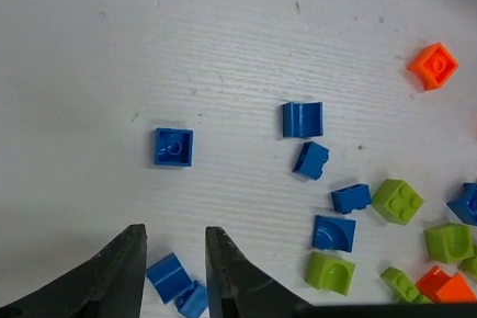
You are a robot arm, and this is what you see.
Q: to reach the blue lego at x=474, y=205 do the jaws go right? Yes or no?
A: Yes
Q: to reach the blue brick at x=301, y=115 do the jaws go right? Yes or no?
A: Yes
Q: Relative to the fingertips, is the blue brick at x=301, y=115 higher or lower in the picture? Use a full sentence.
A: In the picture, the blue brick at x=301, y=115 appears higher than the fingertips.
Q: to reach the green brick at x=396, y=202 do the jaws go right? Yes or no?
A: Yes
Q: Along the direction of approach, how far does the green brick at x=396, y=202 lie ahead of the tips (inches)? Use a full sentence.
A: In the gripper's forward direction, the gap from the tips to the green brick at x=396, y=202 measures 1.5 inches.
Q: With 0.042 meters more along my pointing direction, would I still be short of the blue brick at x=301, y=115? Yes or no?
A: Yes
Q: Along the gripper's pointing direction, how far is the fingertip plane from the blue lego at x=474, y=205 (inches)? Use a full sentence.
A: The approach-axis offset between the TCP and the blue lego at x=474, y=205 is 1.8 inches.
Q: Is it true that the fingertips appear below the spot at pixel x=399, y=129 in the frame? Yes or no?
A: Yes.
